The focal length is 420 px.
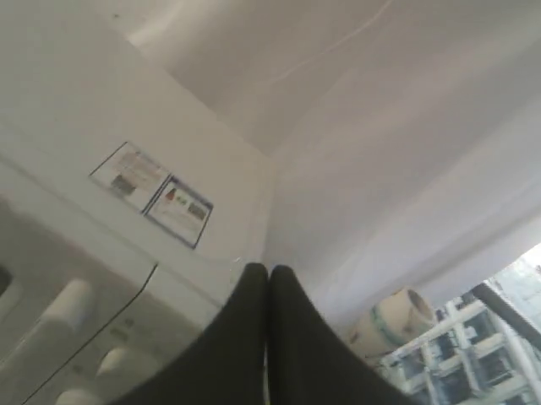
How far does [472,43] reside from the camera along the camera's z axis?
54.8 centimetres

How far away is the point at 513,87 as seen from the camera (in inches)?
22.26

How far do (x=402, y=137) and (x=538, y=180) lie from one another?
0.211 metres

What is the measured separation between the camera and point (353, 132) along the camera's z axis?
63.7 centimetres

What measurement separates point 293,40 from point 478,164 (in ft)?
1.089

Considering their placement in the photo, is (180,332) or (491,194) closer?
(180,332)

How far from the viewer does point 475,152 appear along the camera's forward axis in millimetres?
623

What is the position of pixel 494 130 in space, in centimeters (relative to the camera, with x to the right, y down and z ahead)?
(32.1, -8.0, 60.1)

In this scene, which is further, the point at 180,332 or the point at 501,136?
the point at 501,136

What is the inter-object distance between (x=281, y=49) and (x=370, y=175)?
0.244m

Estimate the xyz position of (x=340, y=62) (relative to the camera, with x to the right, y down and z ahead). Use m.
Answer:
(0.099, -0.173, 0.583)

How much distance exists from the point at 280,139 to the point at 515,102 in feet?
1.089

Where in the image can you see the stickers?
(153, 192)

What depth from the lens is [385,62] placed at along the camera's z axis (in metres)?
0.578

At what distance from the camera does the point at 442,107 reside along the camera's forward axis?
597mm

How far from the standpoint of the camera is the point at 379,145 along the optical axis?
642mm

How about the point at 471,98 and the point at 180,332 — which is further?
the point at 471,98

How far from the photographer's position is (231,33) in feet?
1.881
